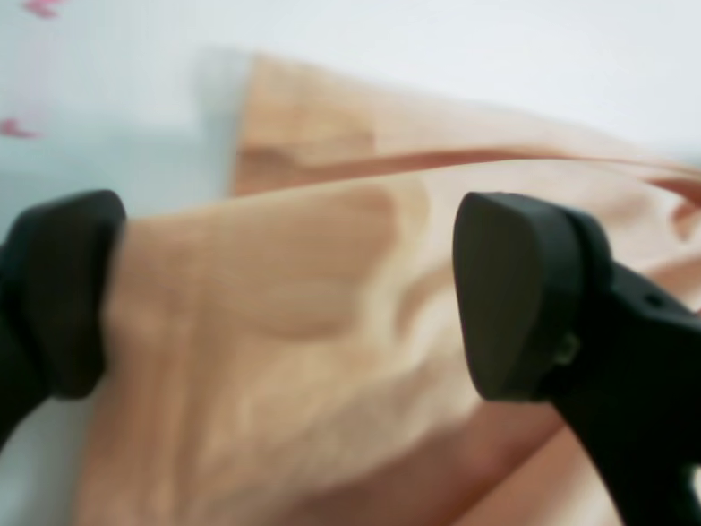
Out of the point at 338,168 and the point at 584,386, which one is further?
the point at 338,168

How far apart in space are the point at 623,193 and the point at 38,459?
18.1 centimetres

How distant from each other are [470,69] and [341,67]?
0.138 ft

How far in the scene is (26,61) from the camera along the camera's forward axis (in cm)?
10.5

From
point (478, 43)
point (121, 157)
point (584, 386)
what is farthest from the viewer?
point (478, 43)

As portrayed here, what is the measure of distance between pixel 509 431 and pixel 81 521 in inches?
4.39

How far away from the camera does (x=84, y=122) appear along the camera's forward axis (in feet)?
0.36

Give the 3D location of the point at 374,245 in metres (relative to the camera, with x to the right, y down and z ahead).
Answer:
(0.006, -0.005, 0.128)

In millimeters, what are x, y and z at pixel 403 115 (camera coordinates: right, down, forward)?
(15, -43, 141)

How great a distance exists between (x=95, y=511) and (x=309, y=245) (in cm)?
8.0

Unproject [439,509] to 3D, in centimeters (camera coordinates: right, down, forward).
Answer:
(2.4, 6.7, 13.7)

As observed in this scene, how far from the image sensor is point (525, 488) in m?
0.14

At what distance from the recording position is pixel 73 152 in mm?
108

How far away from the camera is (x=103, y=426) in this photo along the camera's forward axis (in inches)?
4.23

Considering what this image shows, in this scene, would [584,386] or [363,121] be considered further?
[363,121]

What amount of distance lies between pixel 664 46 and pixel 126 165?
0.616ft

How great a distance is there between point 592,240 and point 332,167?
0.243 ft

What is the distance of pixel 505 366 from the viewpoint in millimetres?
82

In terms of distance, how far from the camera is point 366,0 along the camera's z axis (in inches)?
5.46

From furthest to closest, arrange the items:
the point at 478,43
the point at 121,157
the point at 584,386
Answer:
the point at 478,43
the point at 121,157
the point at 584,386

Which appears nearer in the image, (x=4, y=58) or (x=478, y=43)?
(x=4, y=58)

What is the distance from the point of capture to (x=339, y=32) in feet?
0.44

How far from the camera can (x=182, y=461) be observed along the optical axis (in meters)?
0.11
